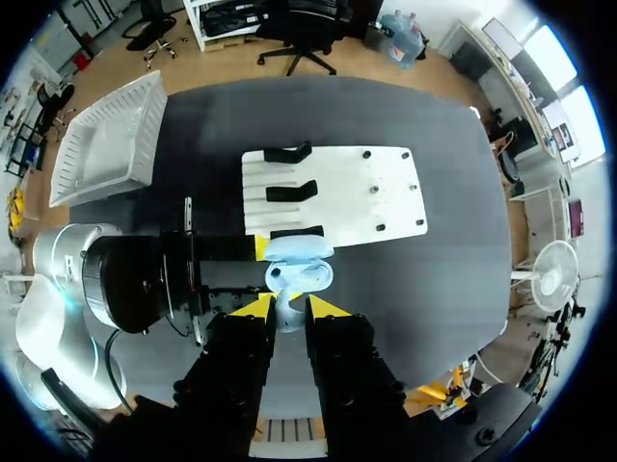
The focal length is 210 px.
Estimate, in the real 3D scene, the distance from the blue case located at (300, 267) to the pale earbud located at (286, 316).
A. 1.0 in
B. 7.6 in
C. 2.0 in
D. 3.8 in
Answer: C. 2.0 in
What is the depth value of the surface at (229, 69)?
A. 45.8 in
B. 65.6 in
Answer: A. 45.8 in
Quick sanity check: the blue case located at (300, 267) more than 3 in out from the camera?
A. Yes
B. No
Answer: A. Yes
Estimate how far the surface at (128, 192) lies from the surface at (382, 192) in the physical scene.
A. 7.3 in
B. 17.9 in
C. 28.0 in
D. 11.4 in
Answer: B. 17.9 in
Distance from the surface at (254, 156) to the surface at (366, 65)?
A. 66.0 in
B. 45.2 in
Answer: A. 66.0 in
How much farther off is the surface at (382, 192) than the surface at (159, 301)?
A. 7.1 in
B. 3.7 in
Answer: A. 7.1 in
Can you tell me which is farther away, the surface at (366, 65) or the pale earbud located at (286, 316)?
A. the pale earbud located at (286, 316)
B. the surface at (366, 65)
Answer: B. the surface at (366, 65)
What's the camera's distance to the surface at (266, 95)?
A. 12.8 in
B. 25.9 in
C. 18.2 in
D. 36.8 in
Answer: A. 12.8 in
